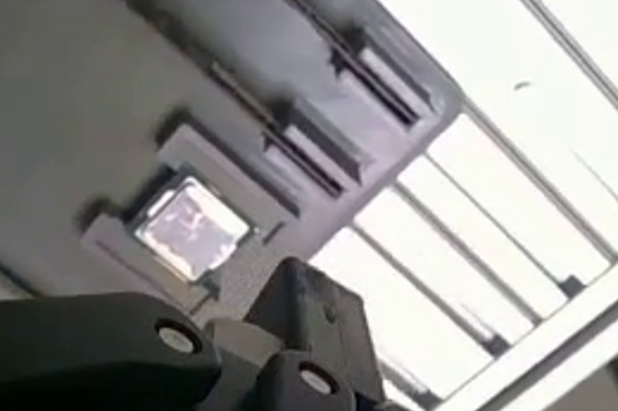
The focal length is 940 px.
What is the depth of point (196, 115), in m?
0.340
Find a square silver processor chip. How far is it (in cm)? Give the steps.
Location: (191, 229)
Endpoints: (155, 197), (224, 259)
Size in pixels = √((224 - 155)² + (259 - 197)²) = 93 px
True size ≈ 3.5 cm
Depth = focal length · true size / size in pixels = 940 · 3.5 / 93 = 35.4 cm
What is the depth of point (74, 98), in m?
0.337
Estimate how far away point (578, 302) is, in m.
0.390
